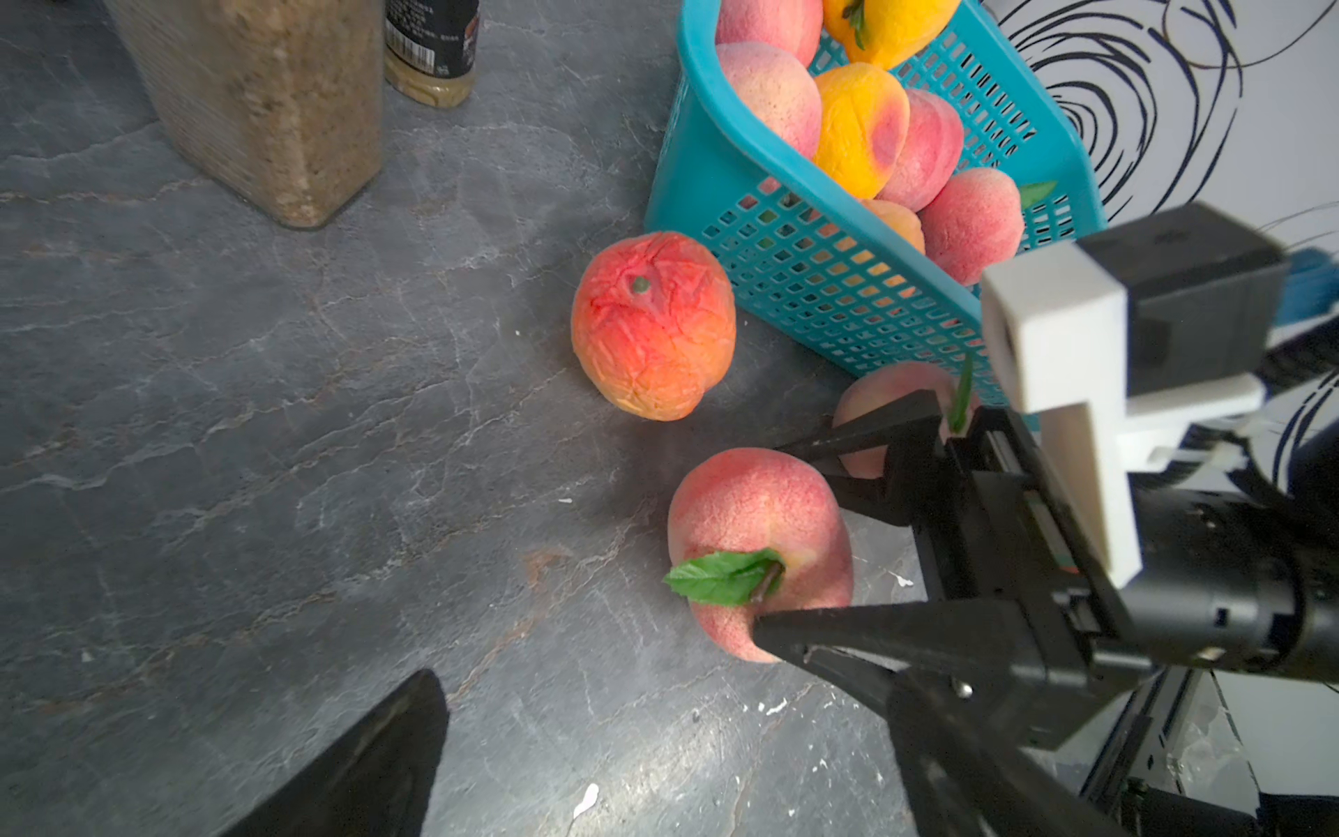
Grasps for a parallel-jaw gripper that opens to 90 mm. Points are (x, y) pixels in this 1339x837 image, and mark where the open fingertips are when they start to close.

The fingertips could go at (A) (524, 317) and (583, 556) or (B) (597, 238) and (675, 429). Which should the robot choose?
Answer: B

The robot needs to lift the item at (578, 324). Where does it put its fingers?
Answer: [[603, 232], [704, 423]]

